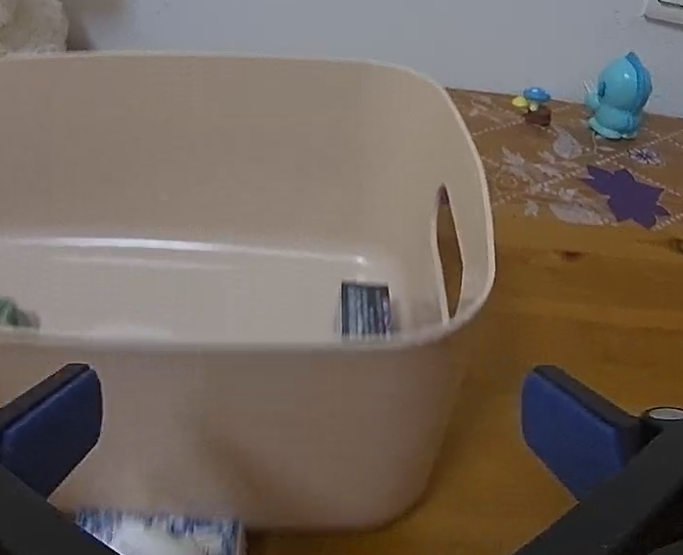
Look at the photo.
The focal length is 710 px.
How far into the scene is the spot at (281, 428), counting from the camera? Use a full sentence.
The range from the camera to the spot at (281, 428) is 210 mm.

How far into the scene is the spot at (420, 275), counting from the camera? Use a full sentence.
The range from the camera to the spot at (420, 275) is 341 mm.

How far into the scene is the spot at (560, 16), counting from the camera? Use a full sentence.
The range from the camera to the spot at (560, 16) is 557 mm.

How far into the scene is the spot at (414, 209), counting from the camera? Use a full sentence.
The range from the camera to the spot at (414, 209) is 352 mm.

